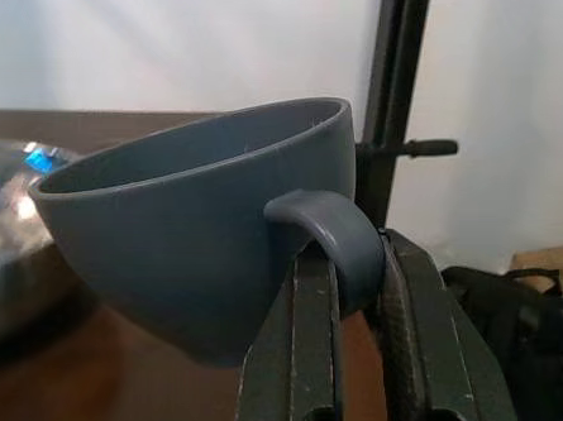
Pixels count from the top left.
[request] So how far away from us is the surface at 270,258 in this picture? A rough figure will do. Reply in plain English.
[reply] The surface at 270,258 has a depth from the camera of 116 millimetres.
[request] Is the surface at 29,378 more in the foreground than the surface at 108,194?
[reply] No.
[request] Estimate the distance from the camera to the surface at 74,211. A rough figure will do. Reply in plain English.
[reply] The distance from the camera to the surface at 74,211 comes out to 116 millimetres.
[request] Distance, the surface at 74,211 to the surface at 234,271? A rough figure will do. Reply in plain English.
[reply] The distance of the surface at 74,211 from the surface at 234,271 is about 39 millimetres.
[request] Using depth, how far is the surface at 108,194 from the surface at 227,286? A rough figure will do. Reply in plain English.
[reply] In the real scene, the surface at 108,194 and the surface at 227,286 are separated by 33 millimetres, point to point.
[request] So is the surface at 234,271 further from the camera than 54 millimetres, would you say?
[reply] Yes.
